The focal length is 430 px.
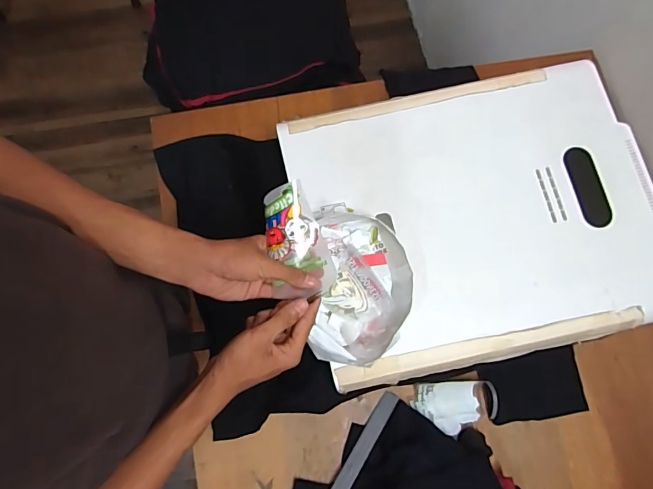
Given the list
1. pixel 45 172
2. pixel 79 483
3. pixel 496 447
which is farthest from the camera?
pixel 496 447

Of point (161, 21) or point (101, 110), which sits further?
point (101, 110)

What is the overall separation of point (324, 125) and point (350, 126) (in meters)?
0.039

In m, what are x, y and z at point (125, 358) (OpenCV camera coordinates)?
(-0.178, 0.101, 0.365)

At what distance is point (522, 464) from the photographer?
2.375 feet

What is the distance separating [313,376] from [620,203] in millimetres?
518

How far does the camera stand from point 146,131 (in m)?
1.620

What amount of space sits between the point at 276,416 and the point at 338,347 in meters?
0.233

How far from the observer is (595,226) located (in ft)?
2.129

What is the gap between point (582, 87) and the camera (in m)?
0.695

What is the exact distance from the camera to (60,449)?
28.2 cm

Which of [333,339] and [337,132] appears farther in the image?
[337,132]

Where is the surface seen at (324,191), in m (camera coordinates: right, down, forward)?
(-0.005, -0.078, 0.633)

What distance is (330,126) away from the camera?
0.653 m

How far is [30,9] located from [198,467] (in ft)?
6.381

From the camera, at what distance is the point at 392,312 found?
59.1cm

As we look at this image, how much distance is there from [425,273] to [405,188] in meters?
0.127

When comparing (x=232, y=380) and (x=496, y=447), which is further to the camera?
(x=496, y=447)

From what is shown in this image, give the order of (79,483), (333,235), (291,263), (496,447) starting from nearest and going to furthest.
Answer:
(79,483) → (291,263) → (333,235) → (496,447)

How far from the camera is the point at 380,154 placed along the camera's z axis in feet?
2.121

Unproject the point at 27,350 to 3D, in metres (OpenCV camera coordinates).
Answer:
(-0.188, 0.067, 0.254)

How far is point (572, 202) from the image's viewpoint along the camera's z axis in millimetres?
656

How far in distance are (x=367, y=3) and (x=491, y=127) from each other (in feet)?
4.752
